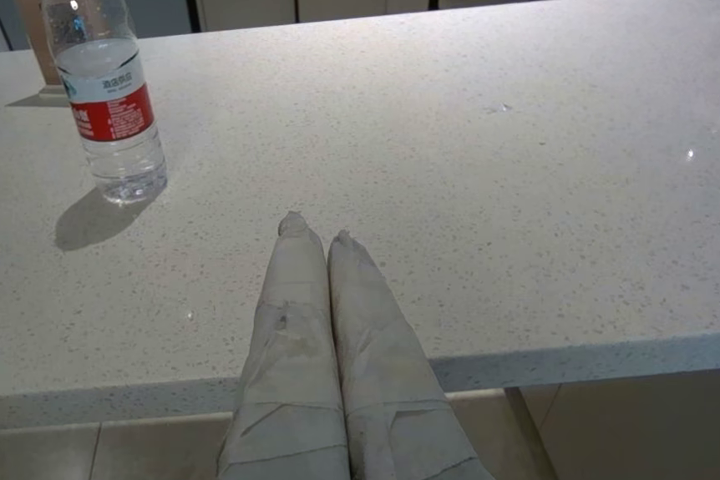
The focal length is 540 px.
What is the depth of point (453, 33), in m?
0.679
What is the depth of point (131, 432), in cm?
130.3
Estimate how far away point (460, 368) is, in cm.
33.8
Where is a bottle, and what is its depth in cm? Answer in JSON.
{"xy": [85, 10], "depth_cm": 37.2}
